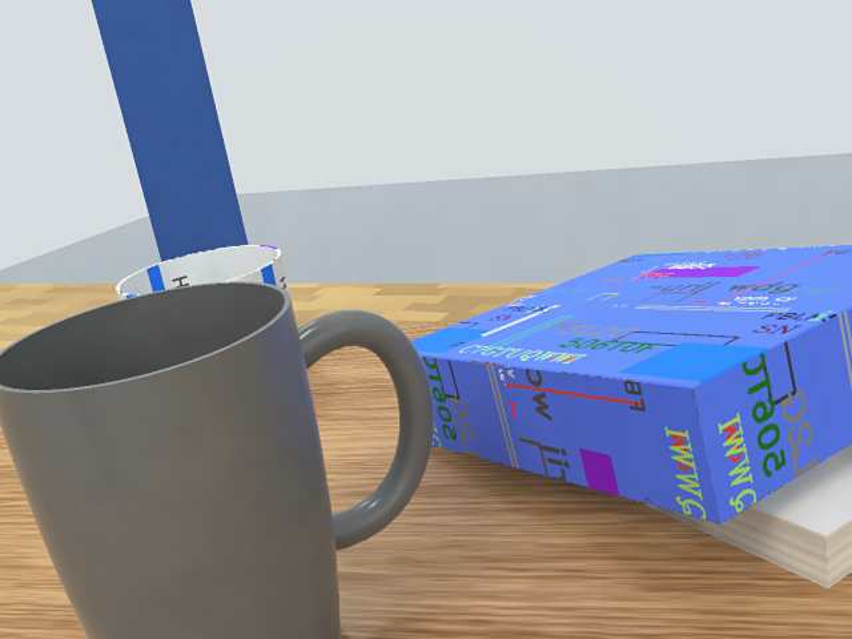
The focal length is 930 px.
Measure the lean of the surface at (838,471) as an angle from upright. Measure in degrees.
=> Roughly 90°.
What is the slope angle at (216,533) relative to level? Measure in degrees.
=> Roughly 88°.
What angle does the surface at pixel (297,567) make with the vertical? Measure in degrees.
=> Roughly 5°.
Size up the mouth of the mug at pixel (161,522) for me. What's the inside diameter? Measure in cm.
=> Roughly 7 centimetres.
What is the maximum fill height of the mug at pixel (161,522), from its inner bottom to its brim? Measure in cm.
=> Roughly 9 centimetres.
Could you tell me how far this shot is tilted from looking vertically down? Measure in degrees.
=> Roughly 72°.
